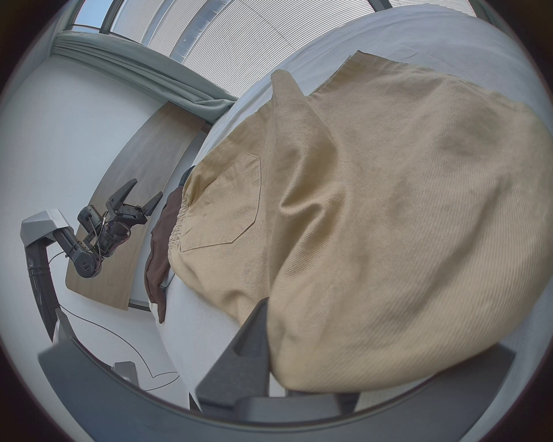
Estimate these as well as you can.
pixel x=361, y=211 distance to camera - 10.0 cm.
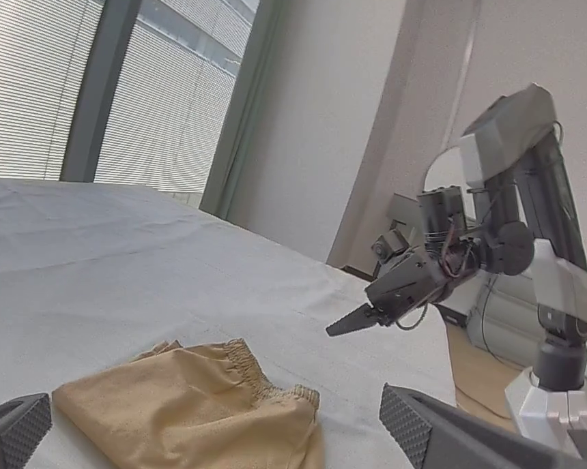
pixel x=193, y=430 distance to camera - 31.2 cm.
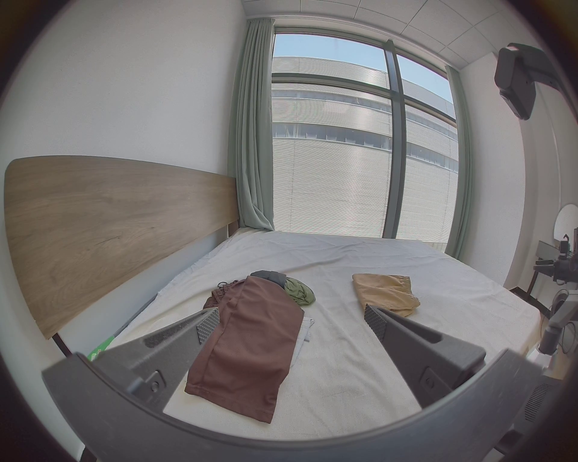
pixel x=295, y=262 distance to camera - 83.5 cm.
